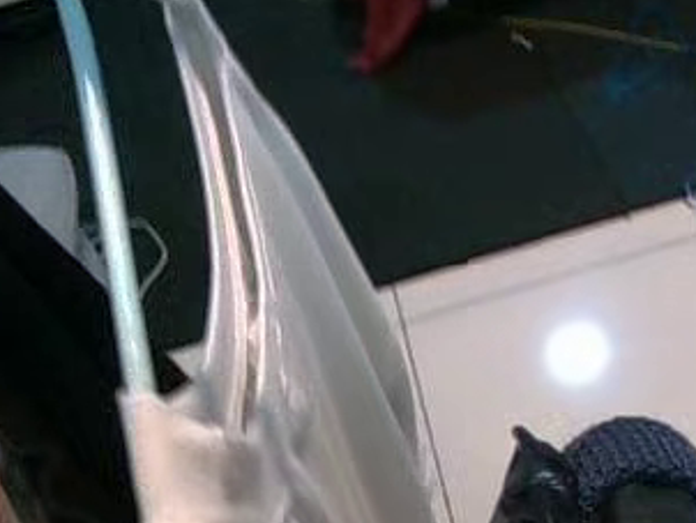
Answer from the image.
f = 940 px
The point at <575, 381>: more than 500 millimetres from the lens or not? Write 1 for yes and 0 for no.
1

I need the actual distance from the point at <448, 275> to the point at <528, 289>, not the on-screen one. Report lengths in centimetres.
11.2 centimetres

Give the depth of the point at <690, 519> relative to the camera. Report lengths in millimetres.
75 millimetres

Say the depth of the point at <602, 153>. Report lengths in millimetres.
1318 millimetres

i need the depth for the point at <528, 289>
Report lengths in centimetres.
118.2 centimetres

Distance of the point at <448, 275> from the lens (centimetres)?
123.4 centimetres

